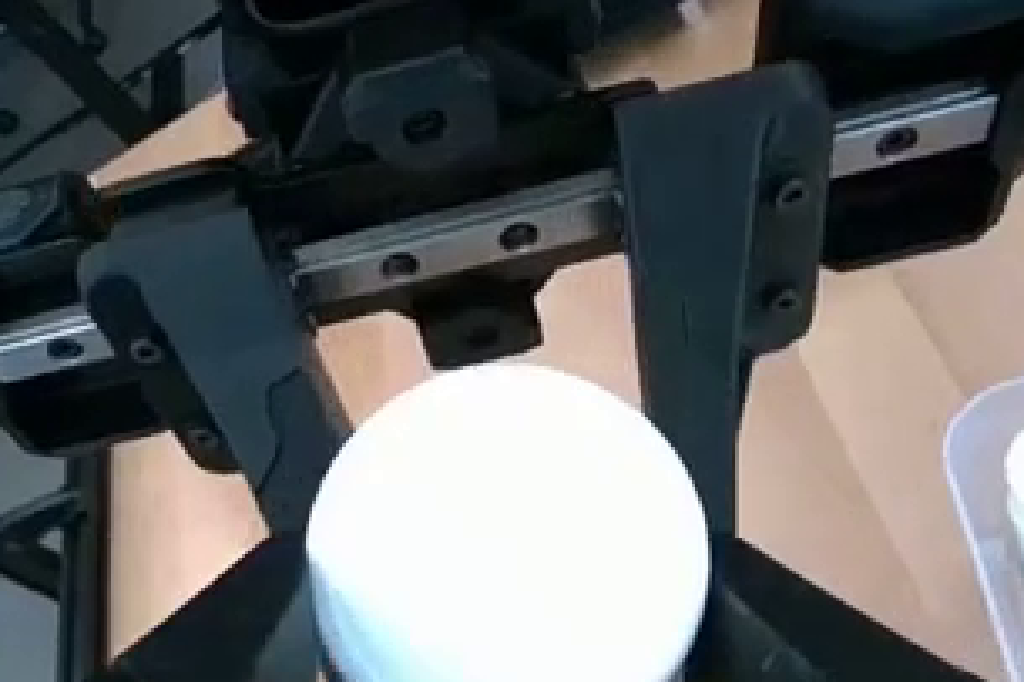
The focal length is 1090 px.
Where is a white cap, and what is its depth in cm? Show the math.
Position in the image: (505, 572)
Opposite edges: (310, 527), (696, 630)
Size in pixels = √((696 - 310)² + (630 - 527)²) = 400 px
Real size ≈ 3.4 cm
Depth = focal length · real size / size in pixels = 1090 · 3.4 / 400 = 9.3 cm
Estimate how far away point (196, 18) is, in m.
2.928
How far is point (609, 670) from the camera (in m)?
0.089
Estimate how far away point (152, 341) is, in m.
0.172
